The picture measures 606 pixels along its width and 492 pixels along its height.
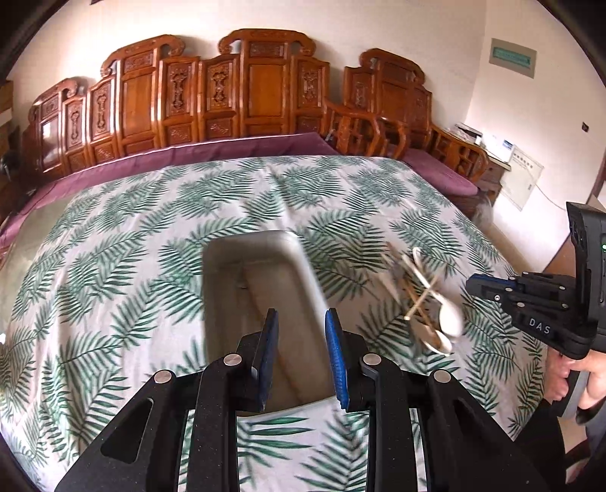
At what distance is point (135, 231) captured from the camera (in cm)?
34.1

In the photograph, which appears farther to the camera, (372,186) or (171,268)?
(372,186)

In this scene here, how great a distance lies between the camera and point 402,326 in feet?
0.90

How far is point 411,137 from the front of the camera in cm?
131.2

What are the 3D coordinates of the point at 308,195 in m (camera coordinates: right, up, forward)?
(0.011, 0.129, 0.471)

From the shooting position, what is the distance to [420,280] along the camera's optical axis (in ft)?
1.09

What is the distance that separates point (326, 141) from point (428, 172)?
53.7cm

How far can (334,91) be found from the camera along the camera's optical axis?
3.590 feet

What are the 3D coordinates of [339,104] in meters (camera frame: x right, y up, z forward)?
(0.216, 0.897, 1.139)

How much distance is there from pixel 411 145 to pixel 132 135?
67.68 inches

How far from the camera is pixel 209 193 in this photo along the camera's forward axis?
0.44 metres

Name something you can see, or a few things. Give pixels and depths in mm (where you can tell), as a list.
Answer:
- metal tray (303, 273)
- leaf-print cloth (114, 265): 281 mm
- carved wooden screen (265, 95): 988 mm

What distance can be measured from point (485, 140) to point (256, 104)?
174.8cm

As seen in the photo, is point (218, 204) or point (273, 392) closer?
point (273, 392)

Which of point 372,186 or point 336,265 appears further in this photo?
point 372,186

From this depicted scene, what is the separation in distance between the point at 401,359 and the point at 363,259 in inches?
6.48

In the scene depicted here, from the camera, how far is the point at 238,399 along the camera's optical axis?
66 millimetres

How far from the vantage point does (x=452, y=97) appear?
123.1 cm
